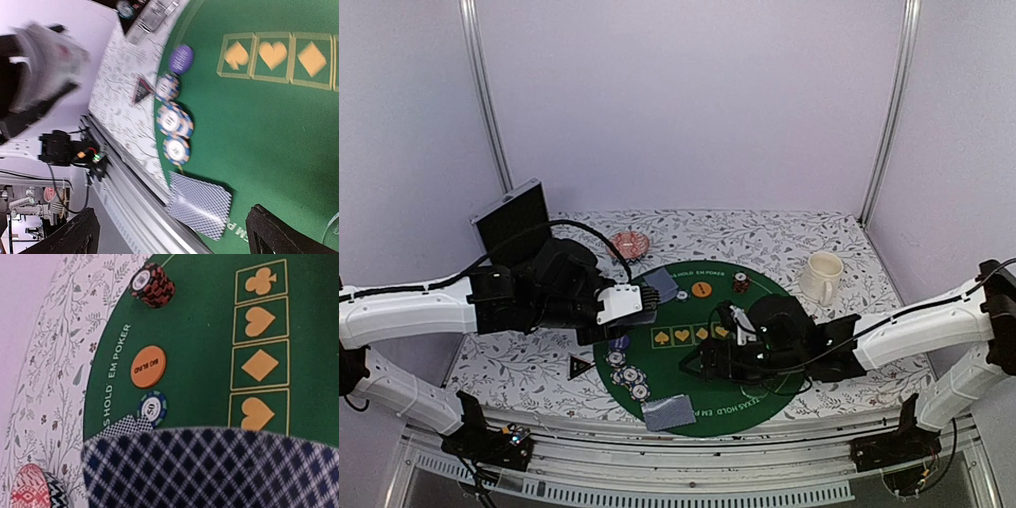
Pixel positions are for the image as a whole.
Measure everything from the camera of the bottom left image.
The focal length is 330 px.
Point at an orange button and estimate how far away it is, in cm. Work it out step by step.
Pixel: (148, 365)
Edge pixels: (135, 384), (162, 349)
Span in pixels = sqrt((162 - 135)^2 + (384 - 349)^2) = 44 px
Physical span ≈ 4.9 cm
Distance = focal length * physical span / span in pixels = 330 * 4.9 / 44 = 36.8 cm
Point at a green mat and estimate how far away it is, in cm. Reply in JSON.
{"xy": [338, 349], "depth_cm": 24.6}
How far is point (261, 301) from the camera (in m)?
0.294
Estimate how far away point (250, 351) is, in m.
0.290
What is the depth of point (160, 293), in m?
0.346
